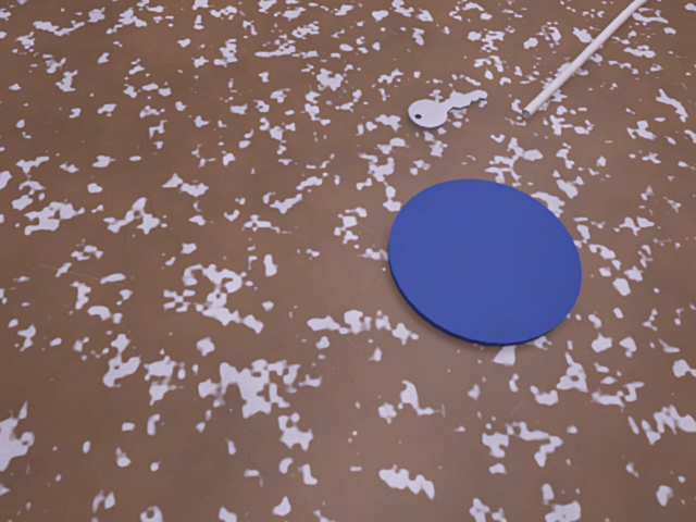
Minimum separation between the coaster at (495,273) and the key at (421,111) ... 3.9 centimetres
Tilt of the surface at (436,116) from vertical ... 90°
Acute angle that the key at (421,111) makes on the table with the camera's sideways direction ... 37°
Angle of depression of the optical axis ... 58°
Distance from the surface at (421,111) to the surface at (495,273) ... 10.9 centimetres
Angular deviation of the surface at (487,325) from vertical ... 90°
